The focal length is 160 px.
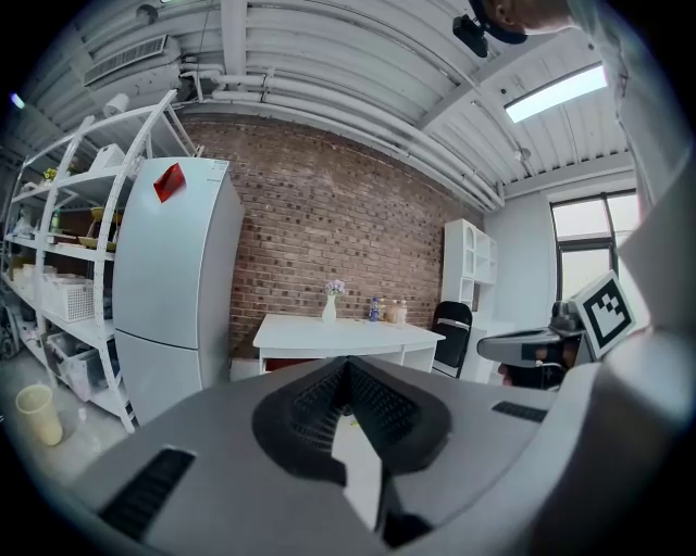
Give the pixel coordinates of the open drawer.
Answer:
[286, 365]

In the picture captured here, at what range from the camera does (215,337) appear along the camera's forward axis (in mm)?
756

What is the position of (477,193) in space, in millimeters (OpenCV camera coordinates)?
(1880, -1184, 1833)

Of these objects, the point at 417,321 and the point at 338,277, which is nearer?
the point at 338,277

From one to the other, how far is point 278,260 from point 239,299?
42.2 centimetres

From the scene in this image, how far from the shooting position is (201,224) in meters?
0.531

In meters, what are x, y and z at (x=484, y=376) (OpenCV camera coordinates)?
(1.378, 1.002, 1.200)

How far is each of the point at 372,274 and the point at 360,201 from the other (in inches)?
27.33

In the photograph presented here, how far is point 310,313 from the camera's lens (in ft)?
4.243

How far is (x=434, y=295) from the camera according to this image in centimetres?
179.0

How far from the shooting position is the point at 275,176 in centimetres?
118.8

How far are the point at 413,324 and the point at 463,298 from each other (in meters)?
0.634

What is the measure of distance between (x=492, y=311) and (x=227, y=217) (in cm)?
308.2

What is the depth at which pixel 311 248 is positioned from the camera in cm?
130.0

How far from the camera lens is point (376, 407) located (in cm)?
7.1

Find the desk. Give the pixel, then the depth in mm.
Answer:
(349, 335), 951 mm

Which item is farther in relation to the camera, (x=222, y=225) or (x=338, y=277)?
(x=338, y=277)

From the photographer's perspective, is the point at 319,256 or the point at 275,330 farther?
the point at 319,256

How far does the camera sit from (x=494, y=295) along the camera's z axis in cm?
189.6
